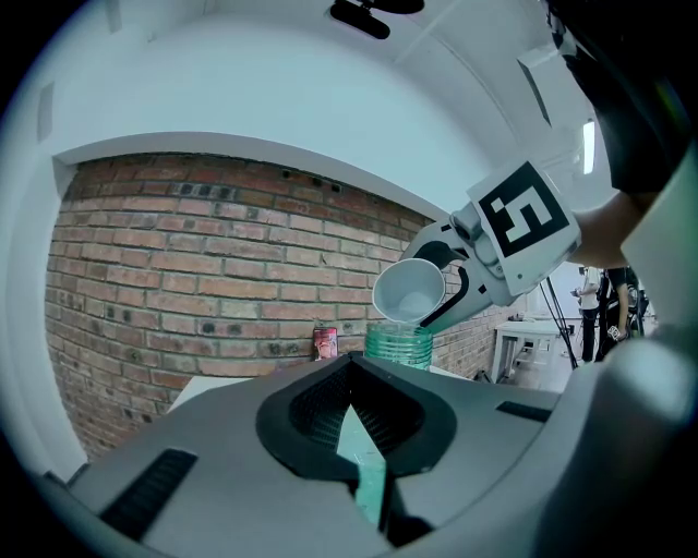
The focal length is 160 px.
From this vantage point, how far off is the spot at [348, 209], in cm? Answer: ~62.1 centimeters
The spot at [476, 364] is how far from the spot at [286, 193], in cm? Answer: ~167.1 centimeters
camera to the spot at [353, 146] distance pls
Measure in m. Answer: ~0.484 meters
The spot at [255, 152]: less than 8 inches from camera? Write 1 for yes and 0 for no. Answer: 0
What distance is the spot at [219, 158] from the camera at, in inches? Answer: ~16.2 inches
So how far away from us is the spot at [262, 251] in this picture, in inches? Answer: ~18.5 inches
